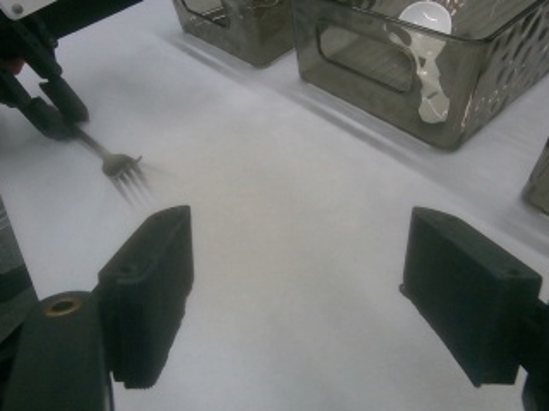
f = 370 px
Query: Please report the distance between the lens and point x=151, y=112. (in mm)
Result: 330 mm
Query: Please report the distance between the lens and point x=38, y=317. (in mm)
Result: 61 mm
Query: Please report the distance between the lens and point x=297, y=175. (in mm)
Result: 253 mm
Query: Please report the distance between the lens and point x=256, y=86. (in mm)
Result: 328 mm
Query: Please report the distance between the lens and point x=117, y=196. (in mm)
Result: 268 mm
Query: Please report the distance between the lens and point x=482, y=35. (in mm)
Result: 320 mm
Query: How far are point x=256, y=86 and point x=117, y=196 from each other (mm)?
Result: 151 mm
